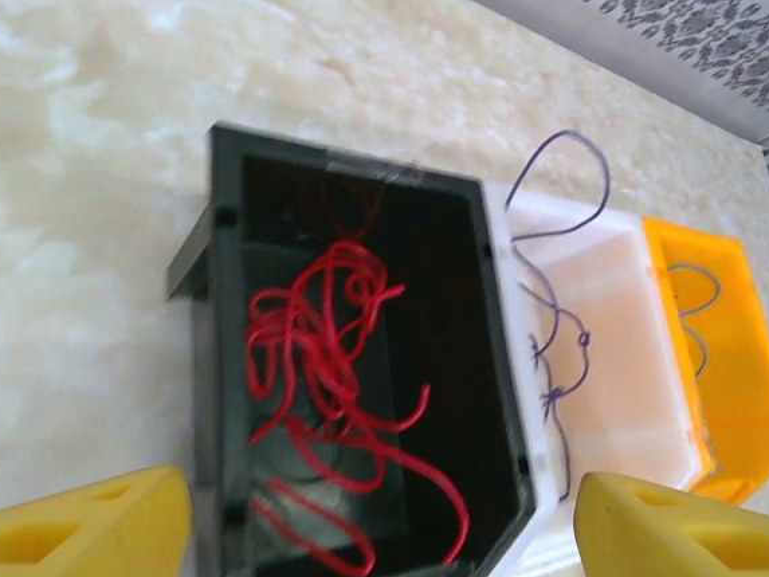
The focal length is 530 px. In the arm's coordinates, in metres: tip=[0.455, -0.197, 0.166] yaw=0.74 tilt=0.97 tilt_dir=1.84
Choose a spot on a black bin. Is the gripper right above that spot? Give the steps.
Black bin: at (502, 420)
Going straight down, the gripper lands at: (247, 498)
Error right in the picture ≈ 0.100 m
Error up in the picture ≈ 0.031 m
Picture right, in the arm's axes = (cos(yaw), sin(yaw)) = (cos(0.74), sin(0.74)) = (0.738, 0.674)
Picture up, in the arm's axes = (-sin(yaw), cos(yaw)) = (-0.674, 0.738)
Move = error right × picture right + error up × picture up = 0.100 × (0.738, 0.674) + 0.031 × (-0.674, 0.738) = (0.053, 0.090) m
Goal = tip + move = (0.455, -0.197) + (0.053, 0.090) = (0.508, -0.107) m
Distance to move = √(0.053² + 0.090²) = 0.104 m
Lined up (within 0.02 m)? 0.104 ≥ 0.02, so no
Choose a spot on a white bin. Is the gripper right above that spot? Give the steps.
White bin: at (630, 380)
Going straight down, the gripper lands at: (247, 498)
Error right in the picture ≈ 0.217 m
Error up in the picture ≈ 0.064 m
Picture right, in the arm's axes = (cos(yaw), sin(yaw)) = (cos(0.74), sin(0.74)) = (0.738, 0.674)
Picture up, in the arm's axes = (-sin(yaw), cos(yaw)) = (-0.674, 0.738)
Move = error right × picture right + error up × picture up = 0.217 × (0.738, 0.674) + 0.064 × (-0.674, 0.738) = (0.117, 0.193) m
Goal = tip + move = (0.455, -0.197) + (0.117, 0.193) = (0.572, -0.004) m
Distance to move = √(0.117² + 0.193²) = 0.226 m
Lined up (within 0.02 m)? 0.226 ≥ 0.02, so no
